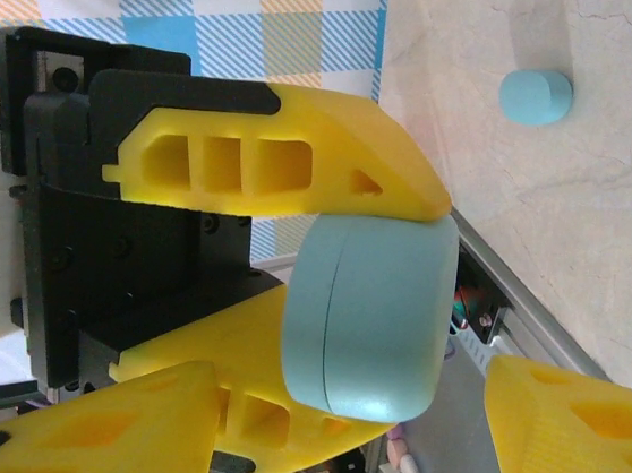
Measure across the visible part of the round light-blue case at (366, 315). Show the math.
Real size ≈ 3.6 cm
Edges: (353, 417), (380, 218)
Size in the image = √((380 - 353)² + (417 - 218)²) = 201 px
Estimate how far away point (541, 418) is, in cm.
6.8
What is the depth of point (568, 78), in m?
0.327
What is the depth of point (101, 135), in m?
0.090
